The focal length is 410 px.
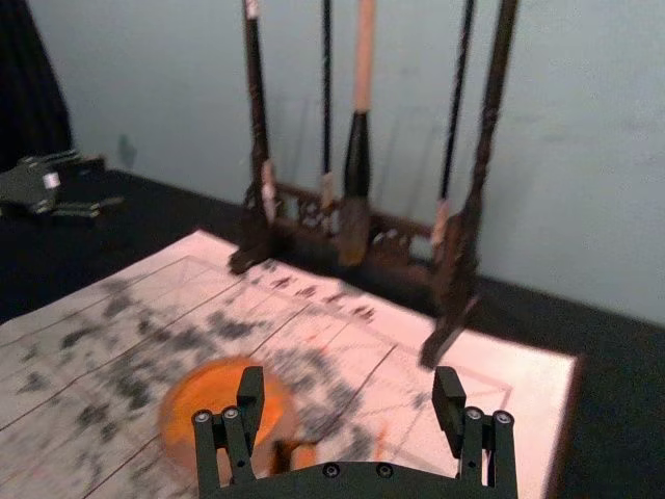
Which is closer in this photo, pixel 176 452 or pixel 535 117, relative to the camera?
pixel 176 452

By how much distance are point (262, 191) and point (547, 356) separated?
32.2 cm

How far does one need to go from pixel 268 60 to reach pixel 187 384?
1.332 feet

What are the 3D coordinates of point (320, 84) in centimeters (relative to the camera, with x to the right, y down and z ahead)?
(-1.2, -20.3, 50.3)

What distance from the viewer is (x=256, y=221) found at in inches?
18.90

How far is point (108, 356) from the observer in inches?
14.30

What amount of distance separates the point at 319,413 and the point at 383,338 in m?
0.10

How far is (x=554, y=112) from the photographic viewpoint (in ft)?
1.22

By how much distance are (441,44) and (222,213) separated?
1.273 feet

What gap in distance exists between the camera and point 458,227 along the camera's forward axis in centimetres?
32.6

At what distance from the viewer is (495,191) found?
1.404 ft

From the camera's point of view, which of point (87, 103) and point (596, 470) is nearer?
point (596, 470)

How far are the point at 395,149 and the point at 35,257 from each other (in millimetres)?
474

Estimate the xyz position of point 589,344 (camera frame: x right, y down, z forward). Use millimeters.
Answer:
(232, 85, 362)

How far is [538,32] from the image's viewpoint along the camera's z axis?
35.8 centimetres

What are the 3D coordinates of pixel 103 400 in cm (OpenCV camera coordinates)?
(-17.9, 11.9, 32.0)

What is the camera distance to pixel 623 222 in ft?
1.22

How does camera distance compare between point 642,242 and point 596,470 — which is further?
point 642,242

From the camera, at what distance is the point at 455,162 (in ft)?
1.47

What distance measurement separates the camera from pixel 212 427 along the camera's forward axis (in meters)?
0.13

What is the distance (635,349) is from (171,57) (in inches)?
27.33

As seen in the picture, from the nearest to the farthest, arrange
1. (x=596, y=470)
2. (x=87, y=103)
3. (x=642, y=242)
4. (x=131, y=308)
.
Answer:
(x=596, y=470), (x=642, y=242), (x=131, y=308), (x=87, y=103)

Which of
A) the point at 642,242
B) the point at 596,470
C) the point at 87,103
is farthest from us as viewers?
the point at 87,103
